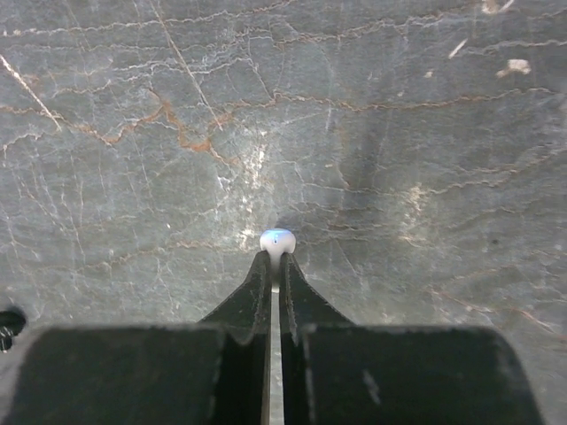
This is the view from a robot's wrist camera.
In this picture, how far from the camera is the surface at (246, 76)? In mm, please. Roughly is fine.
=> About 153 millimeters
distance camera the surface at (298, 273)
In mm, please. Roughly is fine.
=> About 117 millimeters
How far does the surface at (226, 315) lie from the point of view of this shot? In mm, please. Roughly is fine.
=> About 83 millimeters
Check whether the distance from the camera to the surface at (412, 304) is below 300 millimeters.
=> Yes
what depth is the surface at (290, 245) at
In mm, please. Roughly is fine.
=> About 145 millimeters
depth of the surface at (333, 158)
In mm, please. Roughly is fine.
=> About 153 millimeters
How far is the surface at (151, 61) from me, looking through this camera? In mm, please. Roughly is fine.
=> About 160 millimeters
